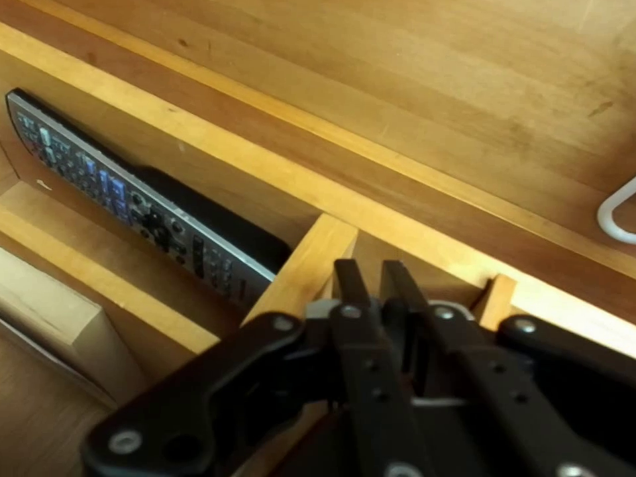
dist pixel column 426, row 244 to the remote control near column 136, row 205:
151 millimeters
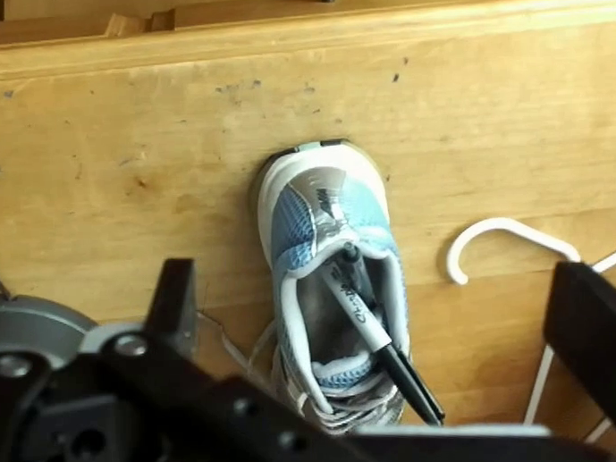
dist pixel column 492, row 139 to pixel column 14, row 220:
316 millimeters
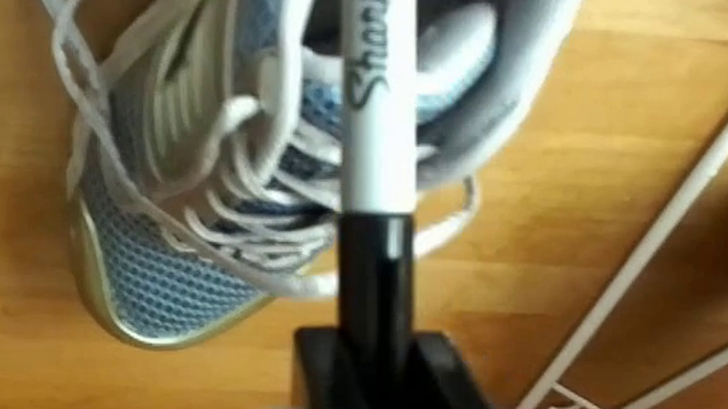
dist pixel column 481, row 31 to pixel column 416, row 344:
102 millimeters
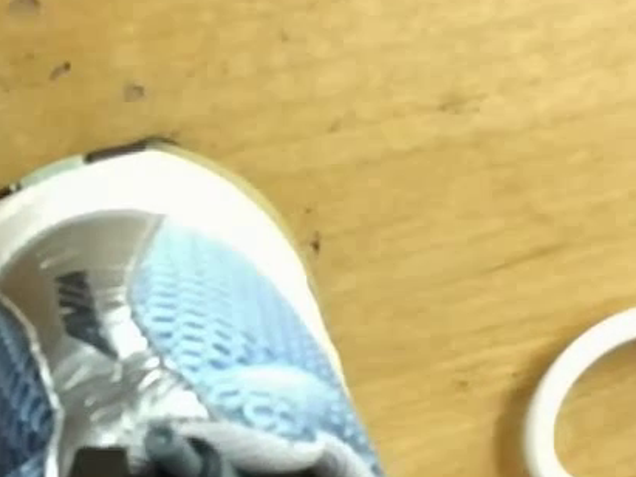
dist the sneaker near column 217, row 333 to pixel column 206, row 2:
89 millimeters
